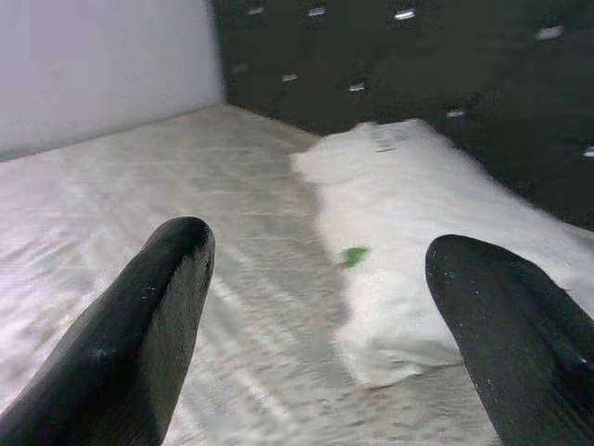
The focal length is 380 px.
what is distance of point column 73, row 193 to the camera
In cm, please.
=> I'd estimate 92.3 centimeters.
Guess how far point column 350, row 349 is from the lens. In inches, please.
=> Roughly 18.4 inches from the viewpoint.
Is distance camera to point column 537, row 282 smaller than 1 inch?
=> No.
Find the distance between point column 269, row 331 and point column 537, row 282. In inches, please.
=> 20.0 inches
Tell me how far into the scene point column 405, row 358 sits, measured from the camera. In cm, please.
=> Point column 405, row 358 sits about 45.4 centimeters away.
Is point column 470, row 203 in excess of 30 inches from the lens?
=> No.
